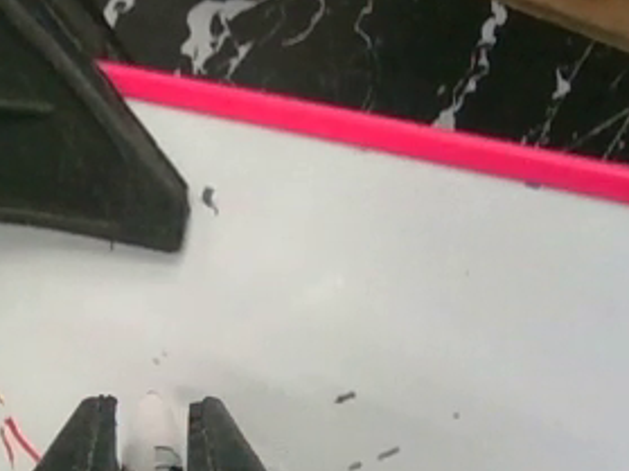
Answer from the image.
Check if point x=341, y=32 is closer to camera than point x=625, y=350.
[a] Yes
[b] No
[b] No
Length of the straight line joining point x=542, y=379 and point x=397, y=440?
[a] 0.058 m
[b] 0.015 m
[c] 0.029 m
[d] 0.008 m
[c] 0.029 m
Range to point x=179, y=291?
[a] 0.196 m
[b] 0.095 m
[a] 0.196 m
